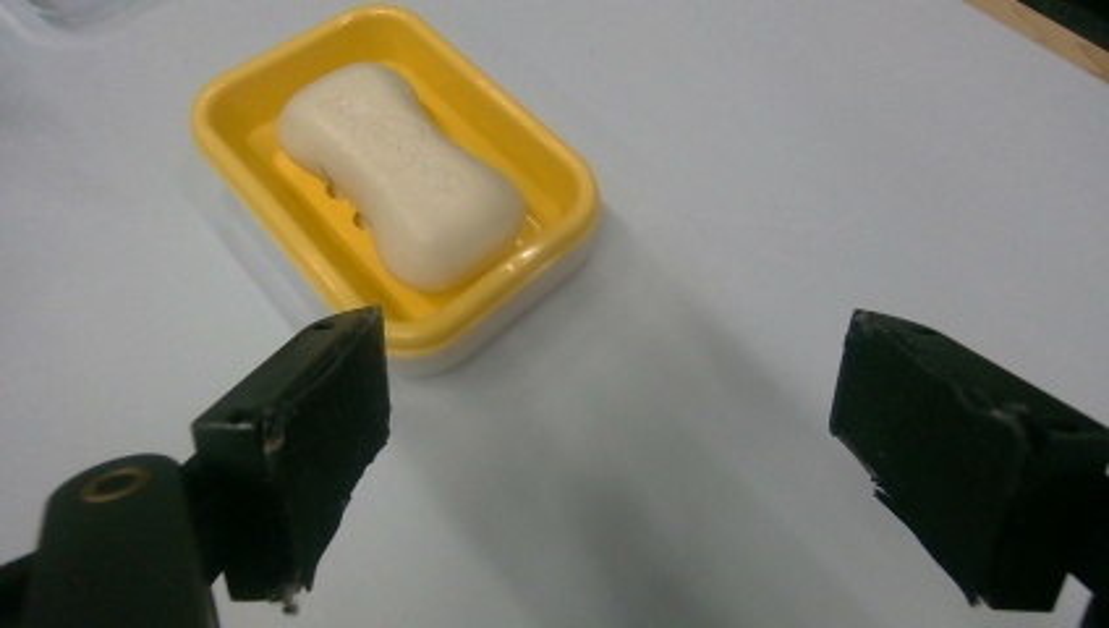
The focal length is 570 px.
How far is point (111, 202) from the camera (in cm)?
21.6
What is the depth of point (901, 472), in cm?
7.8
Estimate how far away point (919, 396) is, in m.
0.074
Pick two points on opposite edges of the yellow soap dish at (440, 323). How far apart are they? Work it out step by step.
Actual size ≈ 9.2 cm
Edge pixels: (293, 258), (498, 88)
Size in the image = √((498 - 293)² + (258 - 88)²) = 266 px
